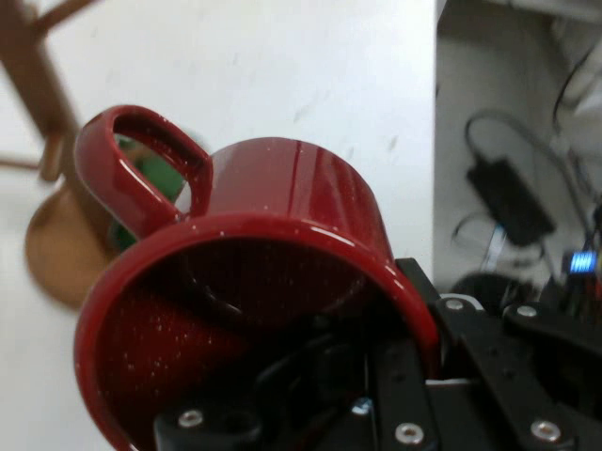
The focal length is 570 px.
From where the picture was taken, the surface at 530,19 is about 144.5 cm away.
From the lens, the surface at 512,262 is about 115.1 cm away.
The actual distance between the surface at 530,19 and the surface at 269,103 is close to 111.5 cm.
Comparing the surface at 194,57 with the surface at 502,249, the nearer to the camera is the surface at 194,57.
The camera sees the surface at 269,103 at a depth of 59.8 cm.
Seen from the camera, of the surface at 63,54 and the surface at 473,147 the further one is the surface at 473,147.
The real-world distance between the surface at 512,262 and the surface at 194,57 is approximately 80.3 cm.
